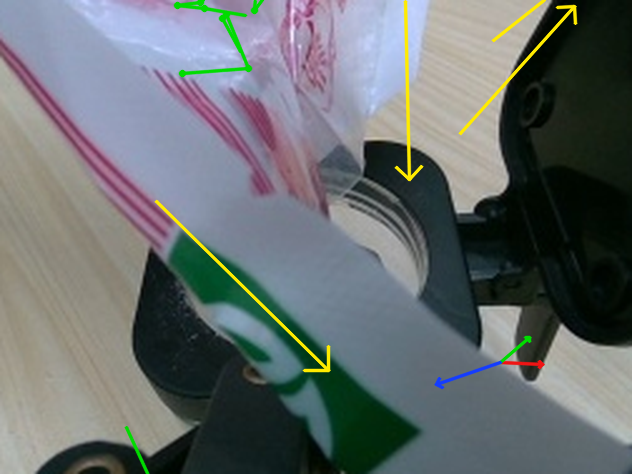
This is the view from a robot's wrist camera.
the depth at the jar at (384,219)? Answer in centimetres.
That's 14 cm.
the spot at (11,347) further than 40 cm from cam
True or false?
False.
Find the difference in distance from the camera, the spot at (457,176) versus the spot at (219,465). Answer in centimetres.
About 19 cm.
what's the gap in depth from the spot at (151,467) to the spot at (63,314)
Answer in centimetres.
15 cm.
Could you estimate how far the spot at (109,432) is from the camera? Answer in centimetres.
18 cm, roughly.
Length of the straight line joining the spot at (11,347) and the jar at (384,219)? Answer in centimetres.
My estimate is 16 cm.
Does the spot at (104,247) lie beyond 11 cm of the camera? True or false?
True.
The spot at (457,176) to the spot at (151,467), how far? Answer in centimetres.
About 22 cm, straight-line.
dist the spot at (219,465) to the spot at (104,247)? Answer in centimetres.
It comes to 19 cm.
